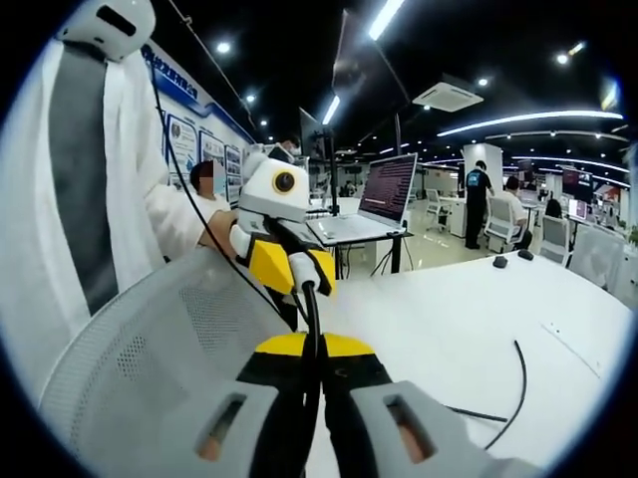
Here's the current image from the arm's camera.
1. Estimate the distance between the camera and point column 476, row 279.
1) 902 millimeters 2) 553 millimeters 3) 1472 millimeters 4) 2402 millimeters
2) 553 millimeters
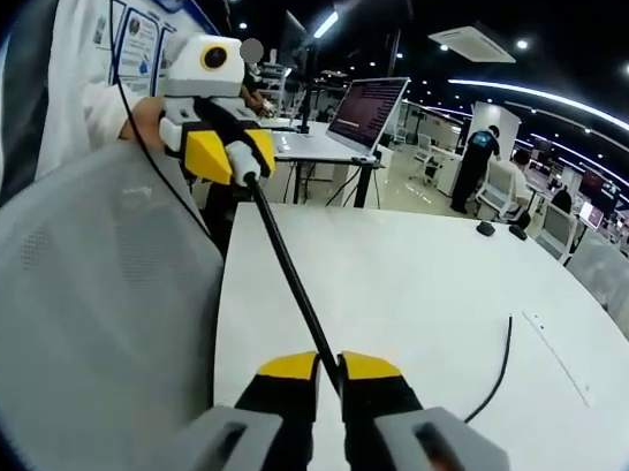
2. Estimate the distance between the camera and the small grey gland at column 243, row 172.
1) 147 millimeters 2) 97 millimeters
1) 147 millimeters
